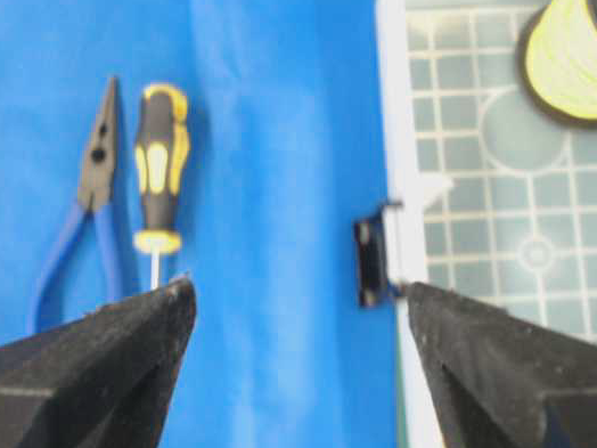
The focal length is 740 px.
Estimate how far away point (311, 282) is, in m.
0.392
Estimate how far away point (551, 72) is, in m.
0.381
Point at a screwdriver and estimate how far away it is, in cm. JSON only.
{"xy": [161, 143], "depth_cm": 36.6}
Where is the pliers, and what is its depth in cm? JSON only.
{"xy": [92, 200], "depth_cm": 38.7}
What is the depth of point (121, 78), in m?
0.402
